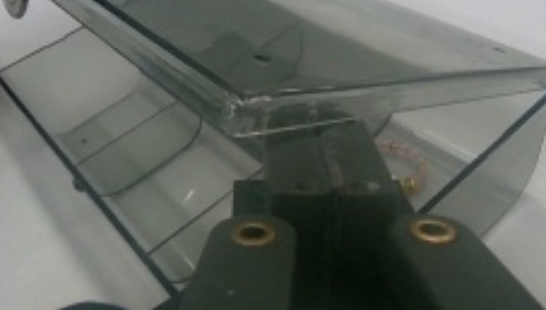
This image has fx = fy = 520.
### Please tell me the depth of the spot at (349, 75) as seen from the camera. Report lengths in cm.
10.5 cm

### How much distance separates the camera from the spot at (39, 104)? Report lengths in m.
0.239 m

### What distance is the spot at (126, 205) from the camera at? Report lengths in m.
0.215 m

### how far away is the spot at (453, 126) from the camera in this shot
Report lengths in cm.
21.3 cm

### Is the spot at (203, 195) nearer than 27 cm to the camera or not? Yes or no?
yes

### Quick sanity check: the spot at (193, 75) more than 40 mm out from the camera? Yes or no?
yes

